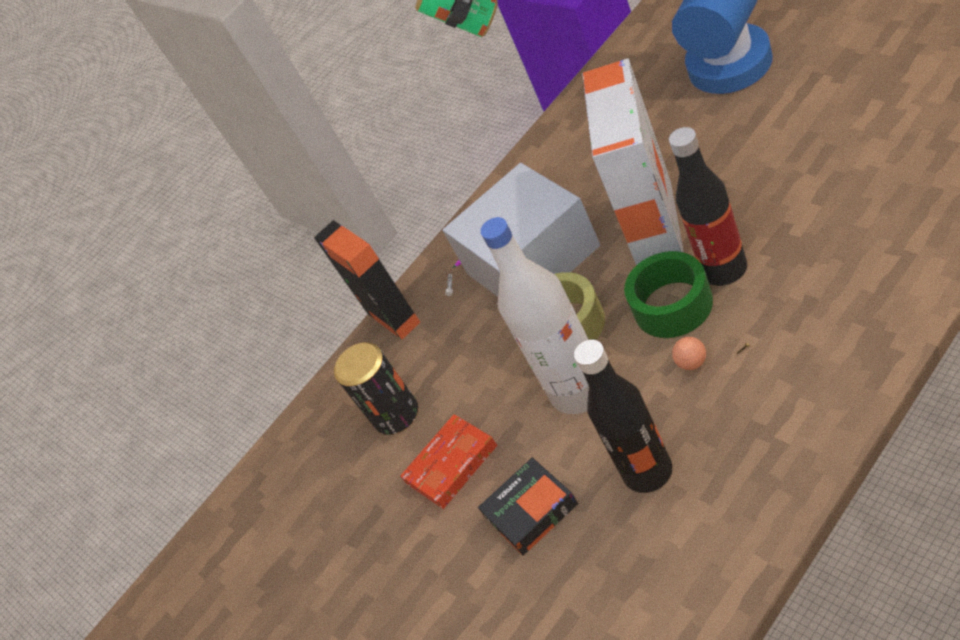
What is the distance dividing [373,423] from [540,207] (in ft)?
1.175

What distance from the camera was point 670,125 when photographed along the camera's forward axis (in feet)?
5.350

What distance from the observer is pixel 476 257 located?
148.0 cm

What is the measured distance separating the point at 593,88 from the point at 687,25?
10.35 inches

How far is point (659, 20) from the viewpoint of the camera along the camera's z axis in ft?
5.885

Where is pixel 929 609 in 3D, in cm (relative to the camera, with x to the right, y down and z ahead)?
(76.7, 49.4, 191.0)

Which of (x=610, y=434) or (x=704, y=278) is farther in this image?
(x=704, y=278)

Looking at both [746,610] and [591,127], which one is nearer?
[746,610]

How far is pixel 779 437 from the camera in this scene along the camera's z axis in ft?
4.094

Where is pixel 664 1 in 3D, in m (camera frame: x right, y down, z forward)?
(0.300, -0.518, 1.820)

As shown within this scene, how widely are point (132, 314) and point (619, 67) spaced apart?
221.3 centimetres

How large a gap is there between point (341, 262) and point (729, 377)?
0.522 m

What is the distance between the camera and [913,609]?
6.298 ft

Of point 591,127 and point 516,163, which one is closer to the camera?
point 591,127

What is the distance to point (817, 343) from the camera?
1.306m

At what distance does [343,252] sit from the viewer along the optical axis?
4.774ft

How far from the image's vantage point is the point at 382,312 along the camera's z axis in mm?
1517
